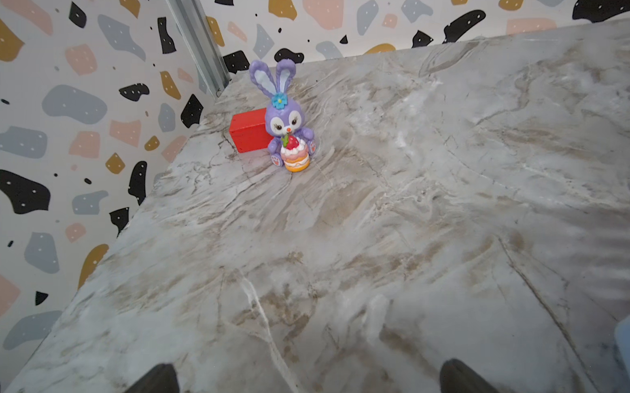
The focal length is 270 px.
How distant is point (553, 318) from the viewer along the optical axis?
5.59 inches

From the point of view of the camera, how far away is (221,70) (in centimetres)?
46.4

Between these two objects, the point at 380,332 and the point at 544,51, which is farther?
the point at 544,51

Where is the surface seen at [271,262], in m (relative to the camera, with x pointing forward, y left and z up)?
(0.198, 0.033, -0.047)

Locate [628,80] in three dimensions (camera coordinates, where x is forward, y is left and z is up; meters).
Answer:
(0.252, -0.268, 0.092)

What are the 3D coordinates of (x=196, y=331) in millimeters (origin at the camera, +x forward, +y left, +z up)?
(174, 80, -85)

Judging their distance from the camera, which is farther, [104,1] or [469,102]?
[104,1]

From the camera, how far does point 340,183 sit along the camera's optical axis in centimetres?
23.9

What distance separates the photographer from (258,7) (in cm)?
39.7

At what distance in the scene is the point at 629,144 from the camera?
20.7 cm

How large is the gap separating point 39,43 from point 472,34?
1.579 feet

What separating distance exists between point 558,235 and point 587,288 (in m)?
0.033

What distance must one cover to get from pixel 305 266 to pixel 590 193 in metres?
0.196

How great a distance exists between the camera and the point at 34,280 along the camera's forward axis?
248 mm

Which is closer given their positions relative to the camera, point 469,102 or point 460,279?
point 460,279

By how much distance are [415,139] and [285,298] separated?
17.7 centimetres

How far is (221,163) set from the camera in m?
0.294

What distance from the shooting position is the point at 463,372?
3.17 inches

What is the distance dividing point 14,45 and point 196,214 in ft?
0.726

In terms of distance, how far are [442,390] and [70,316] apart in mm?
263

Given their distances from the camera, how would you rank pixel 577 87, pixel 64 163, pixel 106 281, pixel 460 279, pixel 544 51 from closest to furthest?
pixel 460 279, pixel 106 281, pixel 577 87, pixel 64 163, pixel 544 51

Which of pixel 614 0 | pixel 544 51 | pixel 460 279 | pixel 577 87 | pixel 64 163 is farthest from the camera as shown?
pixel 614 0

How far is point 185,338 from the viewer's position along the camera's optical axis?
172 millimetres
